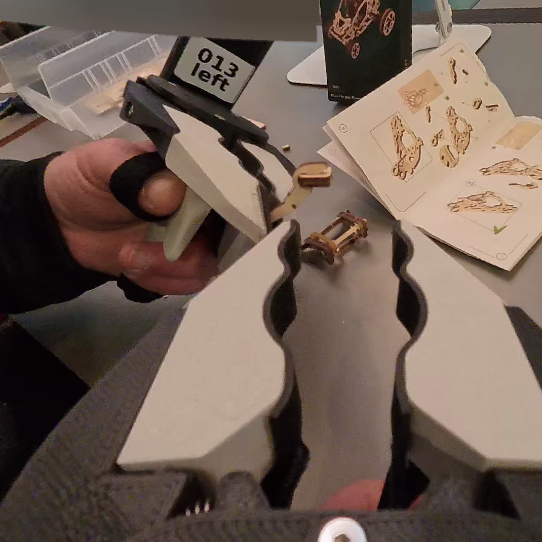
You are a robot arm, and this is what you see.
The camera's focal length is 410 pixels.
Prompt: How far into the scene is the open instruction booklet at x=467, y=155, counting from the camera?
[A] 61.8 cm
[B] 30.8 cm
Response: [B] 30.8 cm

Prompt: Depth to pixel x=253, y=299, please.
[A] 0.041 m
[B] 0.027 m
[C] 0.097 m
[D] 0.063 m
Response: [C] 0.097 m

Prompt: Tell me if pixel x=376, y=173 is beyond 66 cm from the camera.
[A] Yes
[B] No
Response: [B] No

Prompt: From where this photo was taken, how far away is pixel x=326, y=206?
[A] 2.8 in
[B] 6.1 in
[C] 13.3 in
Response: [C] 13.3 in

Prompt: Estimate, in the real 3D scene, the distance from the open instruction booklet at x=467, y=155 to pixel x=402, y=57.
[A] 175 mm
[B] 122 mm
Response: [B] 122 mm

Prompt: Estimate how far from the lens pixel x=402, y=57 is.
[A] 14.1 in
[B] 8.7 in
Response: [A] 14.1 in

